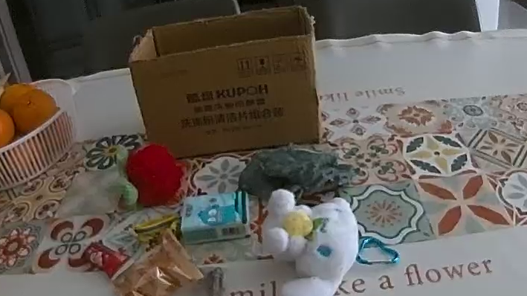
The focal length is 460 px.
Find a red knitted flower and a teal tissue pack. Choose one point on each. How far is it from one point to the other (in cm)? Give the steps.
Red knitted flower: pixel (154, 172), depth ≈ 52.3 cm
Teal tissue pack: pixel (216, 219), depth ≈ 48.0 cm
Gap in the image plane ≈ 9.6 cm
Depth gap = 52.3 − 48.0 = 4.3 cm
Straight-line distance = √(gap in the image plane² + depth gap²) = √(9.6² + 4.3²) = 10.5 cm
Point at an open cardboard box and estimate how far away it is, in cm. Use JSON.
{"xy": [227, 83], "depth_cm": 55.9}
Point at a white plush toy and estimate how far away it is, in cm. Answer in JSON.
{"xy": [317, 247], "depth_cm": 40.6}
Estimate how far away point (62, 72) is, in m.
1.902
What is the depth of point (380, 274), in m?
0.433
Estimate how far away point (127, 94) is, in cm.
83.2
